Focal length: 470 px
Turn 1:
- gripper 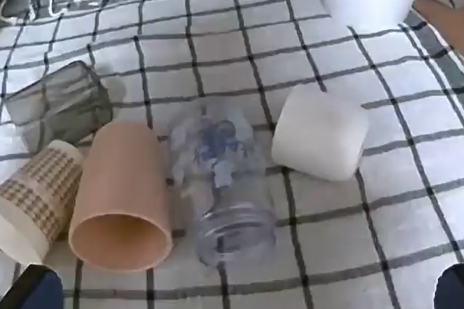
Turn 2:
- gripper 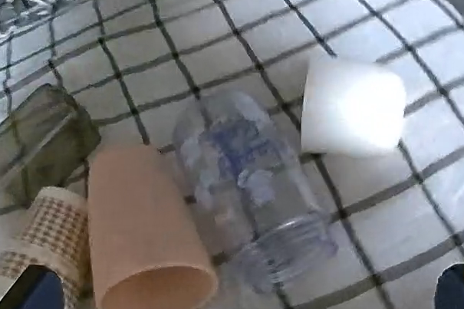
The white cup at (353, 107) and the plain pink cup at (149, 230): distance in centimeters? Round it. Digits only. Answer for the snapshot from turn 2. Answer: 15
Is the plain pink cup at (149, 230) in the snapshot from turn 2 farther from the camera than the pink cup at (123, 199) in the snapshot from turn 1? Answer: no
